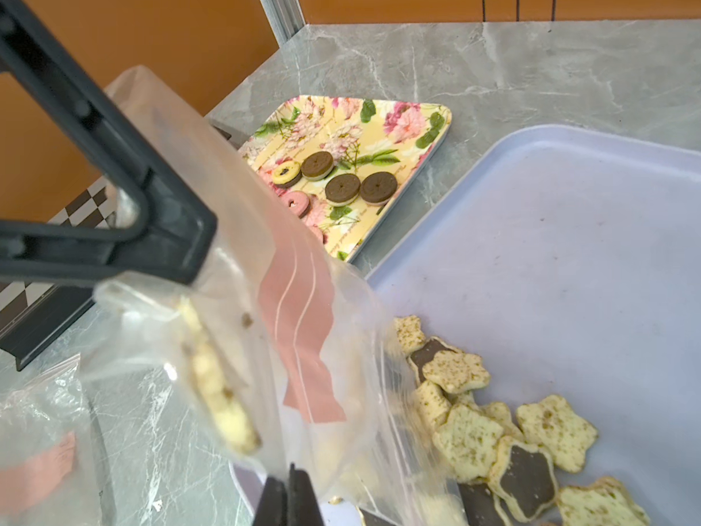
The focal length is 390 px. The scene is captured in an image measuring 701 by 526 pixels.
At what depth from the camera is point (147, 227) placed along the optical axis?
69mm

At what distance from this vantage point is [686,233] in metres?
0.24

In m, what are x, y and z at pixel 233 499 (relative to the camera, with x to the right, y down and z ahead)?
(-0.069, 0.129, 0.216)

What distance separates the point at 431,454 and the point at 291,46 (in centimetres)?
58.1

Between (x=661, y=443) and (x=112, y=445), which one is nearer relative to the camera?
(x=661, y=443)

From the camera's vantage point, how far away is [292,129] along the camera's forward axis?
0.44 metres

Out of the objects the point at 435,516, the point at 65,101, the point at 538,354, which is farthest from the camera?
the point at 538,354

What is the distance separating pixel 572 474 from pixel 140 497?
0.801 ft

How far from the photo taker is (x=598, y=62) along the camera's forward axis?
1.144ft

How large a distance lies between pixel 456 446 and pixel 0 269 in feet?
0.59

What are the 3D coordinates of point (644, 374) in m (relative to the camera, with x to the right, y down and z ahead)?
(0.133, 0.049, 0.203)

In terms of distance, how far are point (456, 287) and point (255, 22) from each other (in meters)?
0.58

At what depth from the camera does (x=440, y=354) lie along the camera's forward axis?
21.7cm

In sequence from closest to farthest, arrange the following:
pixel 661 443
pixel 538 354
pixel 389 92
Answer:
pixel 661 443 → pixel 538 354 → pixel 389 92

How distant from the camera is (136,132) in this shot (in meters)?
0.07

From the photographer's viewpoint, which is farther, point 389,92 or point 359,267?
point 389,92

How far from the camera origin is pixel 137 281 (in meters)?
0.07

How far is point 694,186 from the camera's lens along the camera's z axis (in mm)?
254

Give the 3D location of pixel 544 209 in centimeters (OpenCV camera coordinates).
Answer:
(12.2, -3.2, 27.4)

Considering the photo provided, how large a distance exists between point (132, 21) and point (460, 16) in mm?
432

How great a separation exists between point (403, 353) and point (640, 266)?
0.431 feet

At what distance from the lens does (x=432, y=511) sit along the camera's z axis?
163mm

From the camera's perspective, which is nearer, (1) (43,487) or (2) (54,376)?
(1) (43,487)
